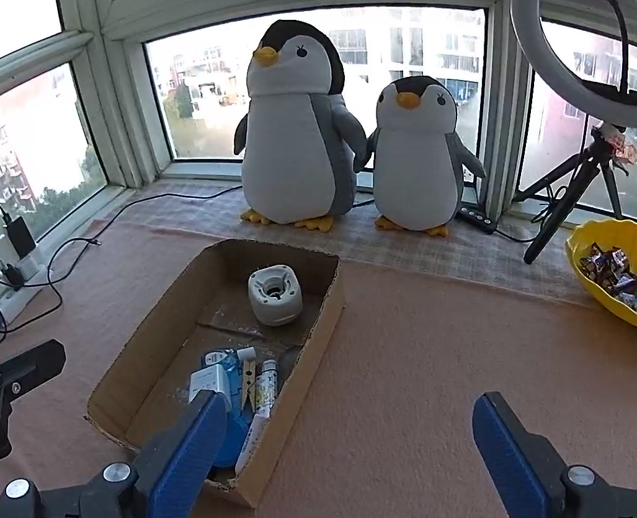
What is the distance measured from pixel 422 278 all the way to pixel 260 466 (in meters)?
0.292

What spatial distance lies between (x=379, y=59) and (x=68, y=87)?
618 millimetres

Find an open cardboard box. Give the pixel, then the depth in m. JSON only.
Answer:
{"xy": [142, 352], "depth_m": 0.352}

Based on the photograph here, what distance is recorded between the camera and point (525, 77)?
405mm

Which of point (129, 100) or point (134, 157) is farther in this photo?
point (134, 157)

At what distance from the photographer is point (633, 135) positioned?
1.327 feet

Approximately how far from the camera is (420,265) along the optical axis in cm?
47.6

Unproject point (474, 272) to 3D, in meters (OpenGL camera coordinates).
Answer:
(0.196, -0.015, -0.454)

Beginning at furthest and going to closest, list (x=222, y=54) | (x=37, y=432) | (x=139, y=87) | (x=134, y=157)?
(x=134, y=157)
(x=139, y=87)
(x=222, y=54)
(x=37, y=432)

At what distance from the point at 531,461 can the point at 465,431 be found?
0.258 metres

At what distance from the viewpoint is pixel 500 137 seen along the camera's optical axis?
0.456 m

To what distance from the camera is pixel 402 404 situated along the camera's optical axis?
32.4 centimetres

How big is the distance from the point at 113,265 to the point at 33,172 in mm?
295

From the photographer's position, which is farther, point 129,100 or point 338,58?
point 129,100

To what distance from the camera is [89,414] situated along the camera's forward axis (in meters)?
0.276

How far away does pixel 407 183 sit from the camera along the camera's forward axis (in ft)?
1.604

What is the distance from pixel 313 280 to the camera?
432mm

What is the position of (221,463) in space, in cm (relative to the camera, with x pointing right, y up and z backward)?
(-8.3, -16.5, -27.7)
